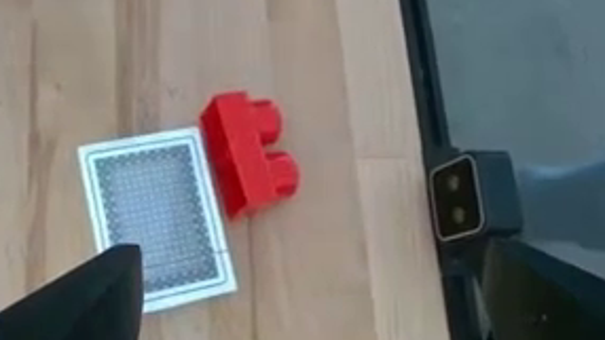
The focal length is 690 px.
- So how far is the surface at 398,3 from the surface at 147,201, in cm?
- 21.8 centimeters
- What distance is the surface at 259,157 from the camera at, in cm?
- 36.3 centimeters
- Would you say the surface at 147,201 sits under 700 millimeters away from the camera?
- yep
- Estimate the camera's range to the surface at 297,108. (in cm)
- 41.3 centimeters
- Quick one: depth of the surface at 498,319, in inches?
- 4.1 inches
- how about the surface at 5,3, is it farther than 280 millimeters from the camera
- yep
